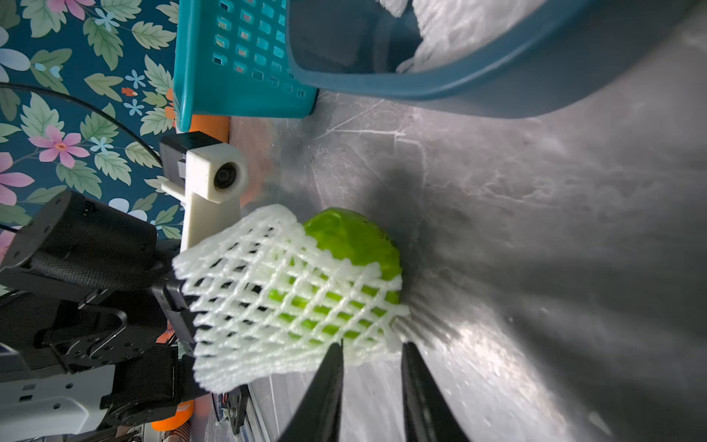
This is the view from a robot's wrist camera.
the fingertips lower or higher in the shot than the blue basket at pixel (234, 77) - Lower
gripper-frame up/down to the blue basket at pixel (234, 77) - 92 mm up
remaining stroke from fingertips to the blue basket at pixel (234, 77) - 146 mm
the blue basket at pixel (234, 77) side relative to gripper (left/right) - Left
